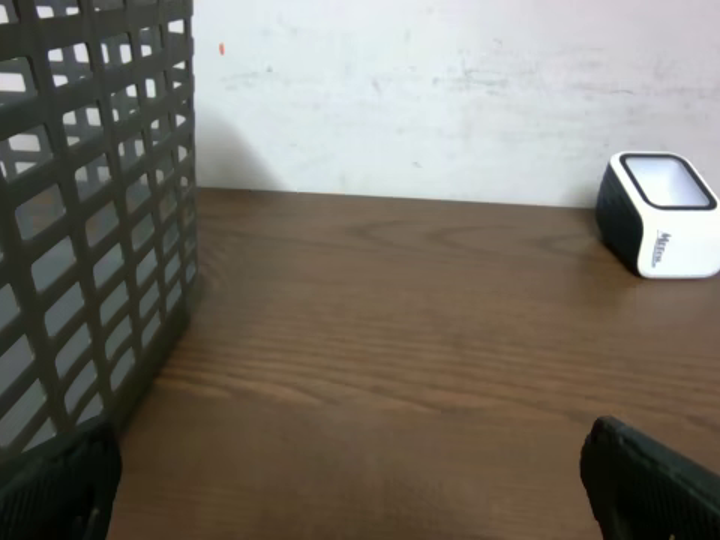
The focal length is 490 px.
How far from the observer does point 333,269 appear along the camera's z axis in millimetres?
455

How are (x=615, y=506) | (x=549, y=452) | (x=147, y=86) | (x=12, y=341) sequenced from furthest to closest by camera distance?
(x=549, y=452), (x=147, y=86), (x=12, y=341), (x=615, y=506)

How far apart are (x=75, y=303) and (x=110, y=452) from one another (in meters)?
0.131

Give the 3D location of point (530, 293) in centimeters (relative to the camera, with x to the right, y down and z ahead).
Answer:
(15.0, 2.1, 43.4)

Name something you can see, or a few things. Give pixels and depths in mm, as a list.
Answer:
- scanner (663,213): 434 mm

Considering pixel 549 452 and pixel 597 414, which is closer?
pixel 549 452

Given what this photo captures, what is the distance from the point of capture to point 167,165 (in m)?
0.281

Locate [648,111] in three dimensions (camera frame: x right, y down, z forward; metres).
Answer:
(0.313, -0.172, 0.532)

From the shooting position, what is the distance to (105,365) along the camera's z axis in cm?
24.2

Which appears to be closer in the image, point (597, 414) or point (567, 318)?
point (597, 414)

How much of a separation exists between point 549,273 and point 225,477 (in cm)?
33.9

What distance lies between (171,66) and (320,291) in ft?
0.706

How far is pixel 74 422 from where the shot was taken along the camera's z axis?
0.223m

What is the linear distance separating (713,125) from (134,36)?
588 millimetres

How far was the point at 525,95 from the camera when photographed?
0.525 meters

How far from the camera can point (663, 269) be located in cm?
45.4

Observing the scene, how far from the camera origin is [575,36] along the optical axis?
1.620 feet

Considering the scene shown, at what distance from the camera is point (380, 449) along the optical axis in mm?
287
